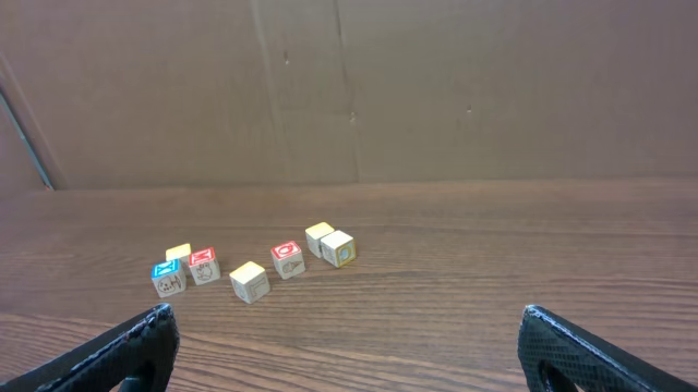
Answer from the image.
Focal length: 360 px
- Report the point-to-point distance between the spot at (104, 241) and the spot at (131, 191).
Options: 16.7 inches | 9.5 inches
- 9.5 inches
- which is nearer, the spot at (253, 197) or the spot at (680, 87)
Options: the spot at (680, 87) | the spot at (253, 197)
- the spot at (680, 87)
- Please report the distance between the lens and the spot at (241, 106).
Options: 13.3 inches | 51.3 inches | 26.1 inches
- 26.1 inches
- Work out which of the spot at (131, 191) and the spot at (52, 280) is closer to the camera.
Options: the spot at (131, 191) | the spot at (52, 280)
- the spot at (52, 280)
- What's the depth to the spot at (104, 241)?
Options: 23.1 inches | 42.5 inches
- 23.1 inches
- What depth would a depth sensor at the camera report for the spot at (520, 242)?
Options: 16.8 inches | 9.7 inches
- 16.8 inches
